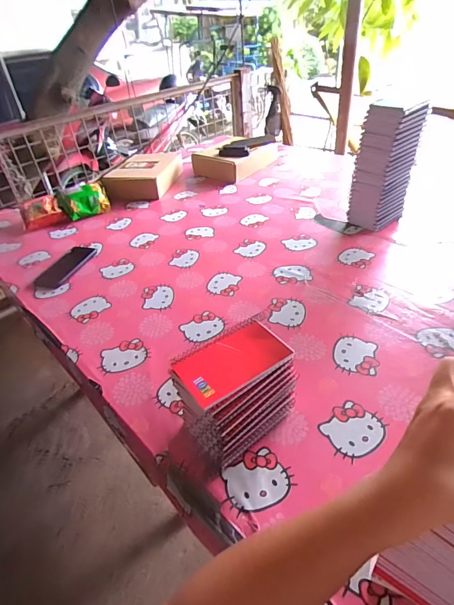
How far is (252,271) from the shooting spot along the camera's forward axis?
814 mm

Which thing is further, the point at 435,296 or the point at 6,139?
the point at 6,139

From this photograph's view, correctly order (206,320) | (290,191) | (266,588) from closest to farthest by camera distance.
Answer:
(266,588) → (206,320) → (290,191)

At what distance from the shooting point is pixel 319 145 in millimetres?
2164

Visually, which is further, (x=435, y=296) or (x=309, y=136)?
(x=309, y=136)

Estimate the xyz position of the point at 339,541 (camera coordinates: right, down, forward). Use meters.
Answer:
(0.077, 0.163, 0.243)

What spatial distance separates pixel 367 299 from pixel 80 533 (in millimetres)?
1249

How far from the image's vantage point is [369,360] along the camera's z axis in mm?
587

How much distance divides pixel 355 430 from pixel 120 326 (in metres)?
0.46

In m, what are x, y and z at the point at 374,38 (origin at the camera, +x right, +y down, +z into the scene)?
(0.881, -1.577, 2.137)

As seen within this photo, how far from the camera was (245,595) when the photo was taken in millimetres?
250

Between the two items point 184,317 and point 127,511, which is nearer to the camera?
point 184,317

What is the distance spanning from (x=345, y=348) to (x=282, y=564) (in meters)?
0.41

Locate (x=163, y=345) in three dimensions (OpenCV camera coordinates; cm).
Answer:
(-11.6, 7.7, 65.0)

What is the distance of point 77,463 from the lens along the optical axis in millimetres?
1416

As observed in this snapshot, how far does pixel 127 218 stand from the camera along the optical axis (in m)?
1.09

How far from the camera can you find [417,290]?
0.72 metres

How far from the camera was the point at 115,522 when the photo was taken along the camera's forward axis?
4.116 feet

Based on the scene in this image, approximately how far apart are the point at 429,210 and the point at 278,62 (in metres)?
1.33

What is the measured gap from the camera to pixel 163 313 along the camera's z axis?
72.8 cm

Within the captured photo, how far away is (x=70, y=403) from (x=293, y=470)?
4.562 ft

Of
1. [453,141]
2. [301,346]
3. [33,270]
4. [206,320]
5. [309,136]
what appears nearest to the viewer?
[301,346]

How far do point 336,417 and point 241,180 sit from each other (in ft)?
3.15
